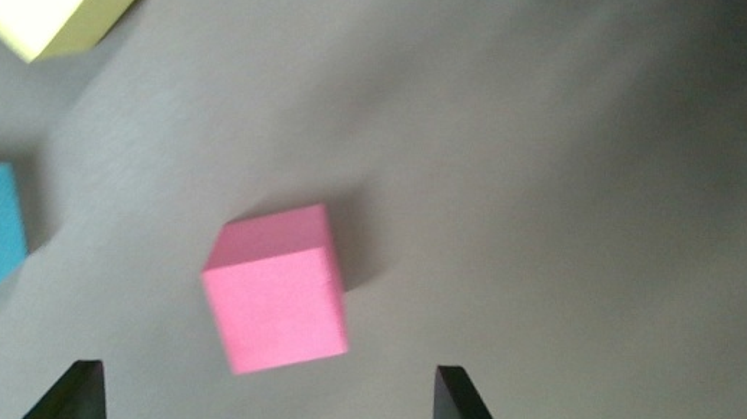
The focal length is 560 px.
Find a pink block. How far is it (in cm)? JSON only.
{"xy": [270, 274], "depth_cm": 26.8}
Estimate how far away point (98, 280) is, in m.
0.339
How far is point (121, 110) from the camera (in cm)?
30.5
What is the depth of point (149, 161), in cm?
31.5
